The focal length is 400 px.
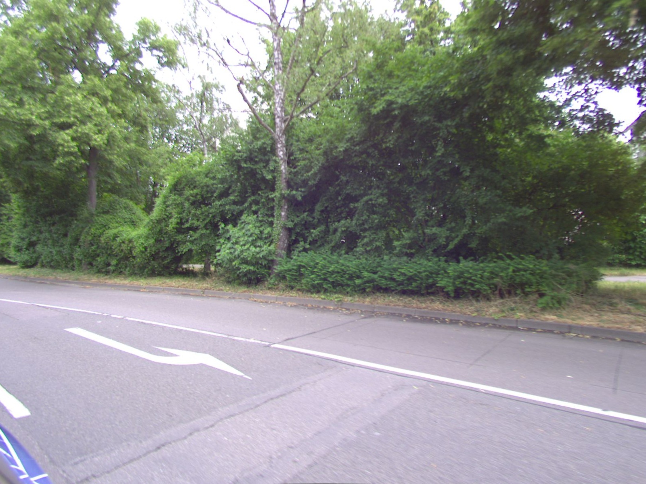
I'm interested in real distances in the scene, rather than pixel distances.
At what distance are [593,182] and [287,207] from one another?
7.64m

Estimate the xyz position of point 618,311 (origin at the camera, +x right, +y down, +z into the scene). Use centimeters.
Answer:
(535, 122, 725)

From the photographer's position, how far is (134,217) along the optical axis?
703 inches

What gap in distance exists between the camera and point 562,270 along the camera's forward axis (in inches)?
315

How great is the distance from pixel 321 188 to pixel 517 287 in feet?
19.1

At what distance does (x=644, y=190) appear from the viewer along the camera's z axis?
28.9 ft

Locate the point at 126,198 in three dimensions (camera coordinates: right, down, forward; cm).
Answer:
(-994, -215, 2042)

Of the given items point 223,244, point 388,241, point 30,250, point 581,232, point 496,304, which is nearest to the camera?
point 496,304

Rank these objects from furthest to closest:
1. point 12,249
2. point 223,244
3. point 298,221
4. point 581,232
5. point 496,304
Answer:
point 12,249
point 223,244
point 298,221
point 581,232
point 496,304

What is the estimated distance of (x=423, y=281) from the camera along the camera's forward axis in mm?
8911

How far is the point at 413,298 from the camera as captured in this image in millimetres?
9259

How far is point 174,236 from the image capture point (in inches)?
576

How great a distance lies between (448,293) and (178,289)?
8682mm

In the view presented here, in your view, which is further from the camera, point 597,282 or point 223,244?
point 223,244

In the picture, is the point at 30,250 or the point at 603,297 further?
the point at 30,250

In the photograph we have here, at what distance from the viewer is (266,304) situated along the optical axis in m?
10.7

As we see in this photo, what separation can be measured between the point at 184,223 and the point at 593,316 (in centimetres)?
1244

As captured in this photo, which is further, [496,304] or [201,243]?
[201,243]

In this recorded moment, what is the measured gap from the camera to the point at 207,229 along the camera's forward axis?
14351 mm

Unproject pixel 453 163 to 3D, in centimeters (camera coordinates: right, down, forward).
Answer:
(280, -162, 858)

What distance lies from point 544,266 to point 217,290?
29.6 ft

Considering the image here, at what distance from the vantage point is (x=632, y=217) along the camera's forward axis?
9.36m

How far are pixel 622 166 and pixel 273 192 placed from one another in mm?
9083
